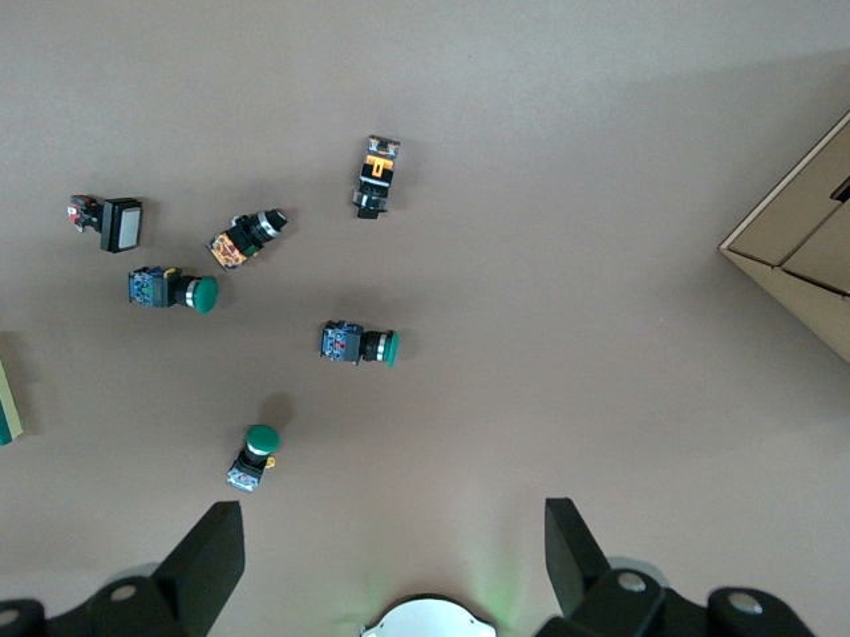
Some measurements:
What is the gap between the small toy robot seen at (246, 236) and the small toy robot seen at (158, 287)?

About 20 mm.

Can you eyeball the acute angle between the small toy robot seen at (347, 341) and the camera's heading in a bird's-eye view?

About 82°.

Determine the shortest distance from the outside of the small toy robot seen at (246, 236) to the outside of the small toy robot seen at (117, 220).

About 70 mm.

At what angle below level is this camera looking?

About 69°.

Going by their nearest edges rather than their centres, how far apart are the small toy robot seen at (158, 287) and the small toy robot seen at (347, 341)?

About 113 mm.

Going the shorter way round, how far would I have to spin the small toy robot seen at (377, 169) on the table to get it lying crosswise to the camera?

About 78°.

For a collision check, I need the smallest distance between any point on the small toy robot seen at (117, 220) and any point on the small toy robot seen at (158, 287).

About 20 mm.

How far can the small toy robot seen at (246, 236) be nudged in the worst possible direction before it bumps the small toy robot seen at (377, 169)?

About 72 mm.

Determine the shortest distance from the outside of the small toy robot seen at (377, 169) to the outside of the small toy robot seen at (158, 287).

About 163 mm.

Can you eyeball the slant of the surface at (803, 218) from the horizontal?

About 90°.

